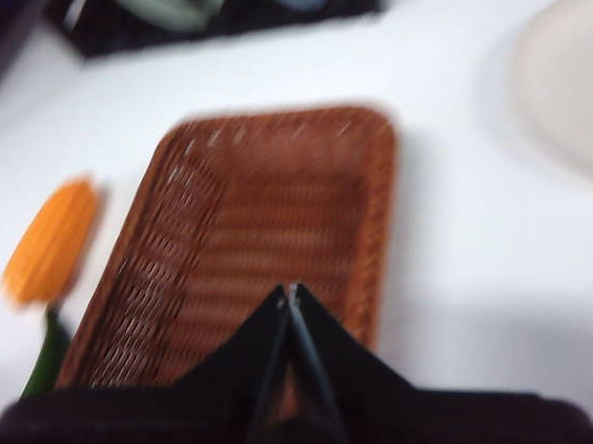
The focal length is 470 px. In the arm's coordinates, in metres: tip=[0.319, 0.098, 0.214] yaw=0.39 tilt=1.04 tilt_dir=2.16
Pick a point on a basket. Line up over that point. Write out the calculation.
Basket: pixel (262, 228)
Spot straight below the gripper: (391, 434)
Error right in the picture ≈ -0.083 m
Error up in the picture ≈ 0.153 m
Picture right, in the arm's axes = (cos(yaw), sin(yaw)) = (cos(0.39), sin(0.39)) = (0.925, 0.380)
Picture up, in the arm's axes = (-sin(yaw), cos(yaw)) = (-0.380, 0.925)
Move = error right · picture right + error up · picture up = -0.083 · (0.925, 0.380) + 0.153 · (-0.380, 0.925) = (-0.135, 0.110) m
New position = tip + move = (0.319, 0.098) + (-0.135, 0.110) = (0.184, 0.208) m
Length of the move = √((-0.135)² + 0.110²) = 0.174 m
Lined up before moving (within 0.02 m)? 0.174 ≥ 0.02, so no
